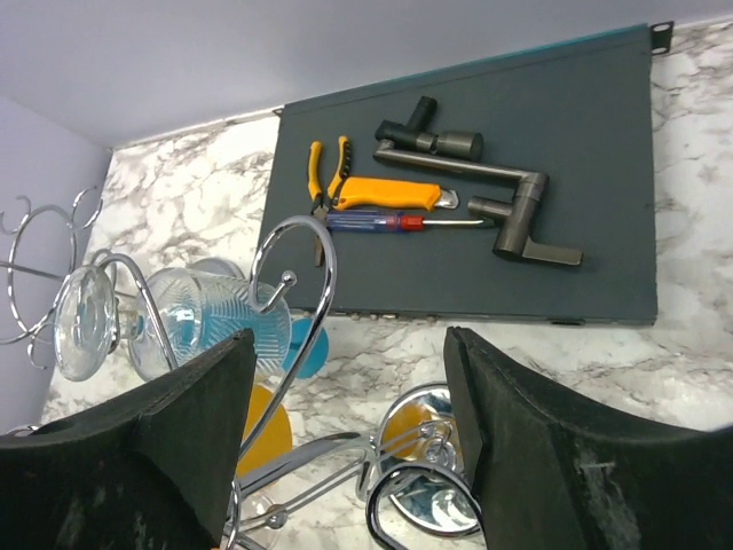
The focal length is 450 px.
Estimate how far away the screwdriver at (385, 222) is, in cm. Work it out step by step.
Actual span ≈ 18.7 cm
Endpoints: (326, 220), (490, 226)
Span in pixels = √((490 - 326)² + (226 - 220)²) = 164 px
Depth = focal length × actual span / span in pixels = 450 × 18.7 / 164 = 51.3 cm
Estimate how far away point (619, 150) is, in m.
0.407
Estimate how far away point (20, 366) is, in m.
0.799
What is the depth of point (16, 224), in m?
0.795
